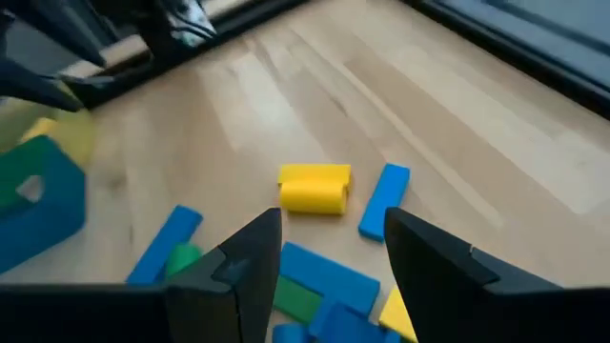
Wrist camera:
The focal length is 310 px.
Input: Tell me how far into the scene the long blue block at (185, 218) sits, measured from the camera.
Output: 33.2 centimetres
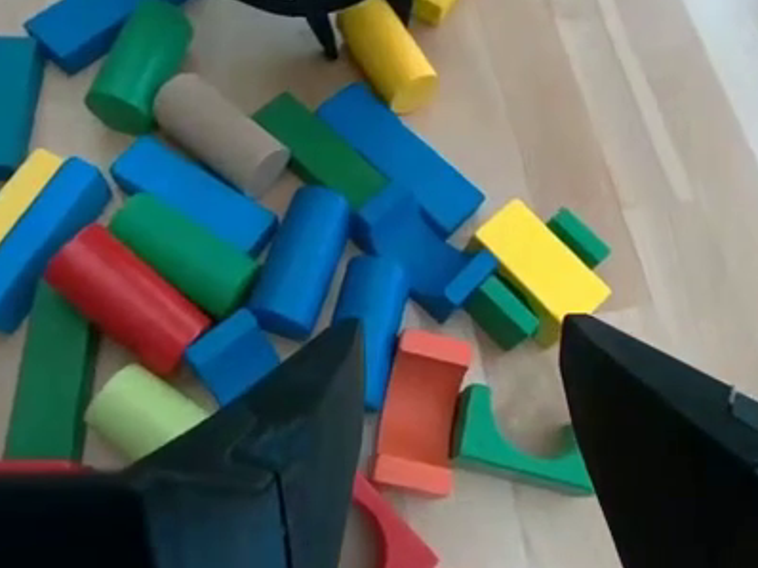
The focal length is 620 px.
Input: Tell me how far into the scene the long blue block at (357, 115) sits, measured from the camera.
Output: 30.9 centimetres
